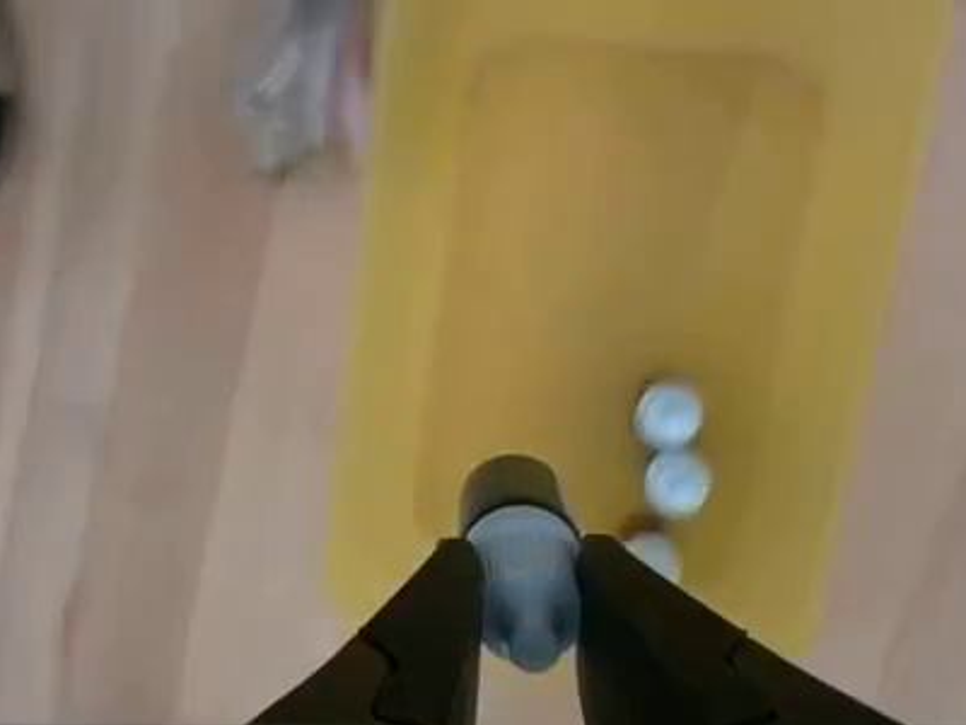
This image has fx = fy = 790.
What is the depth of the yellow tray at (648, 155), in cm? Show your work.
Physical size ≈ 15.9 cm
Edges: (366, 281), (878, 331)
Size in the image = √((878 − 366)² + (331 − 281)²) = 514 px
Depth = focal length × physical size ÷ size in the image = 790 × 15.9 ÷ 514 = 24.4 cm
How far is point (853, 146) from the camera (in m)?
0.226
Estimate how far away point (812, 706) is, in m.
0.062
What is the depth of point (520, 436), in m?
0.256
